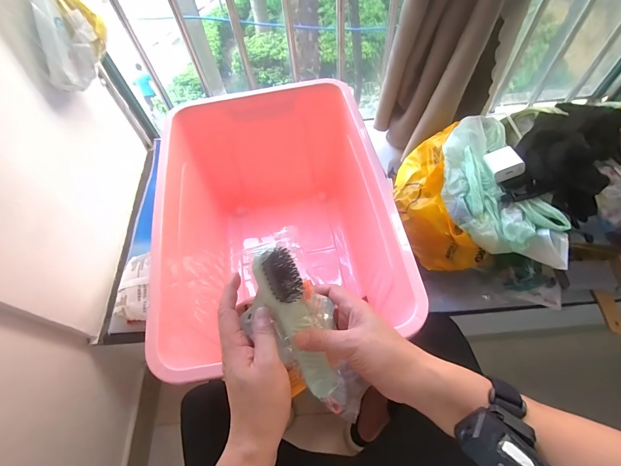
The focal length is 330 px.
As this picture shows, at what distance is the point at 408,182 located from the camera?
2.487 ft

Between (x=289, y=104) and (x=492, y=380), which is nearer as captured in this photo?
(x=492, y=380)

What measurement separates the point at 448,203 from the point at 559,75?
80.8cm

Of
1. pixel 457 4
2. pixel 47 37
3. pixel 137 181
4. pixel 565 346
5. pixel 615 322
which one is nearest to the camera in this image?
pixel 457 4

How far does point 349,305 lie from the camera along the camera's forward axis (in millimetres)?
342

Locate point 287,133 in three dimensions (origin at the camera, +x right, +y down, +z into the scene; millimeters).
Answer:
(-56, -241, 785)

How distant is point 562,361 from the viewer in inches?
42.23

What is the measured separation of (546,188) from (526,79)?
656 millimetres

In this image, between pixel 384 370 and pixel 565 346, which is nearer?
pixel 384 370

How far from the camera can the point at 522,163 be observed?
0.56 meters

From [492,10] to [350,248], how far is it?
19.88 inches

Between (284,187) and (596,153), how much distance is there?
24.79 inches

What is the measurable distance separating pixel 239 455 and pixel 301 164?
26.35 inches

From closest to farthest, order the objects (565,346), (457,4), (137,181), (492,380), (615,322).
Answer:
1. (492,380)
2. (457,4)
3. (615,322)
4. (137,181)
5. (565,346)

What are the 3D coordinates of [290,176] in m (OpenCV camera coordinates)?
(-0.053, -0.148, 0.848)

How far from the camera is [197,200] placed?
79.8 centimetres

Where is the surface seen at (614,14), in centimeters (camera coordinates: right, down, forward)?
(79.0, -56.7, 84.4)

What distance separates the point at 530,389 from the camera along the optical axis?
3.791ft

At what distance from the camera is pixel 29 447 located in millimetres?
633

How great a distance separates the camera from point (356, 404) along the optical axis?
1.123 feet

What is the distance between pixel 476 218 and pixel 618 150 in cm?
25.9

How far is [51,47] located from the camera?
616 millimetres

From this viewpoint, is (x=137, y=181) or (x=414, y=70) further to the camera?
(x=137, y=181)
